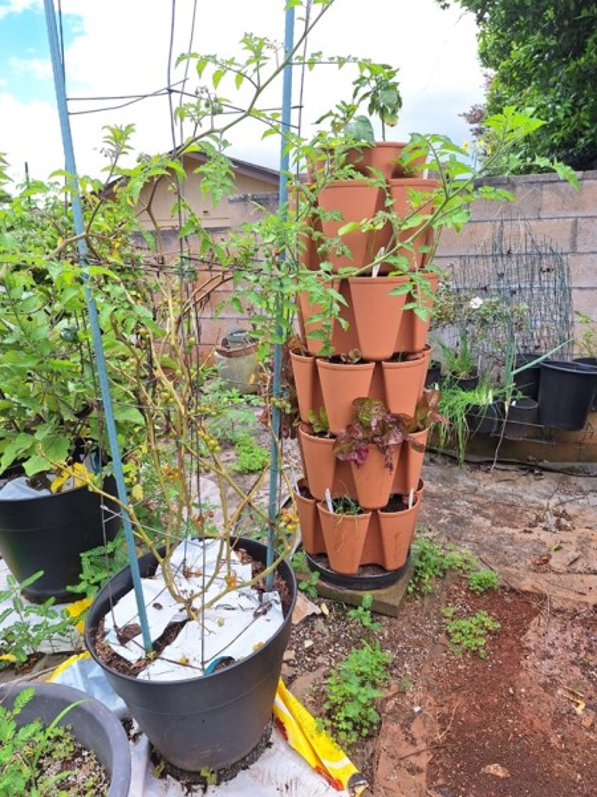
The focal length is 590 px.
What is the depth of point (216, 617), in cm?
139.1
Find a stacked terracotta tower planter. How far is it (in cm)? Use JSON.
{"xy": [362, 377], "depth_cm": 167.1}
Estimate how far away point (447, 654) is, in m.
1.717
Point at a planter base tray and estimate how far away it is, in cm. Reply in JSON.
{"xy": [358, 578], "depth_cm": 187.3}
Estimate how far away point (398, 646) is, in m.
1.736
